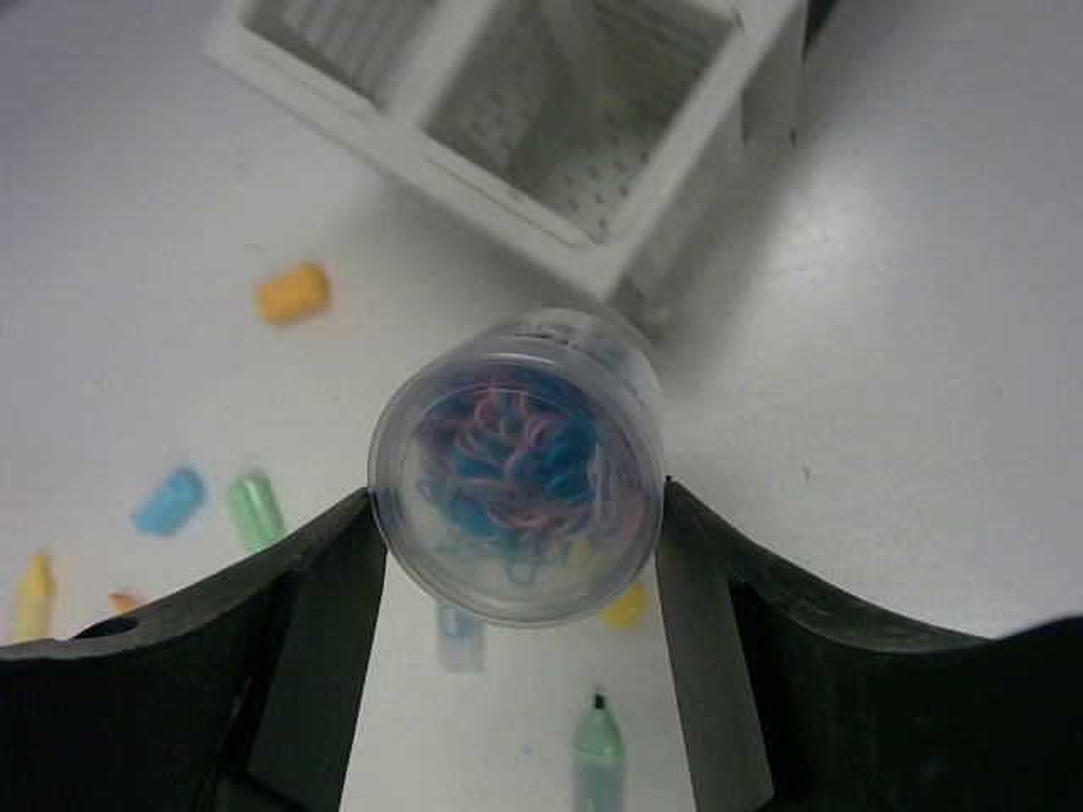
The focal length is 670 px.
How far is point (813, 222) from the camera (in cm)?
30.3
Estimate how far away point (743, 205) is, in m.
0.312
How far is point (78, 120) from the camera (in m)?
0.444
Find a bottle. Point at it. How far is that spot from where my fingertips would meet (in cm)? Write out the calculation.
Where the fingertips would meet: at (521, 497), depth ~ 14.9 cm
Bottle: at (599, 745), depth ~ 32.1 cm
Ahead = object depth - fingertip depth = 32.1 - 14.9 = 17.2 cm
Right of the fingertips ~ 3.2 cm
Down from the fingertips ~ 14.2 cm
Distance = sqrt(ahead**2 + right**2 + down**2) = sqrt(17.2**2 + 3.2**2 + 14.2**2) = 22.5 cm
